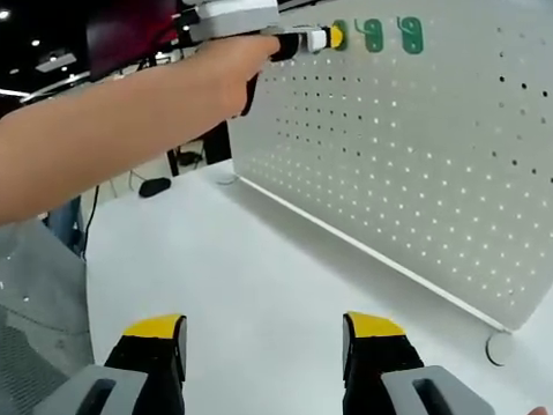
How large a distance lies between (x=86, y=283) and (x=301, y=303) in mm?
372

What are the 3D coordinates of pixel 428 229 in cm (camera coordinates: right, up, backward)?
(19.6, -2.9, -26.9)

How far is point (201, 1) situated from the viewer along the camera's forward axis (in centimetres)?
13.5

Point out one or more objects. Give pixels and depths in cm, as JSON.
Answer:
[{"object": "white table", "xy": [260, 265], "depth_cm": 36.6}]

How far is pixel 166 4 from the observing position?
49.7 cm

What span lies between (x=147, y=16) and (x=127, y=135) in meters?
0.791

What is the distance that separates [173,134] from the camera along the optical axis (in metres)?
0.153

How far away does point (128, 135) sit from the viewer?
128 millimetres

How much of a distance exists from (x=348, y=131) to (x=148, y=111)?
0.267 m

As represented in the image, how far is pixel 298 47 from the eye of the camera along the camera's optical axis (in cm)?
20.2

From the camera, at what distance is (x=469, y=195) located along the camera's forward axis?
209 mm

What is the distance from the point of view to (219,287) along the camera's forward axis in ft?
1.081

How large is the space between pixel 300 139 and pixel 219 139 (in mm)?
2466

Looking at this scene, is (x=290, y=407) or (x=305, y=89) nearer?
(x=290, y=407)

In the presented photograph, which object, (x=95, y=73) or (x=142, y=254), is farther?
(x=95, y=73)

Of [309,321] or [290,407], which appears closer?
[290,407]

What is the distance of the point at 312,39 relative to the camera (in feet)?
0.644

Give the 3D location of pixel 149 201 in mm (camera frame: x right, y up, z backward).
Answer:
(-334, 14, -583)
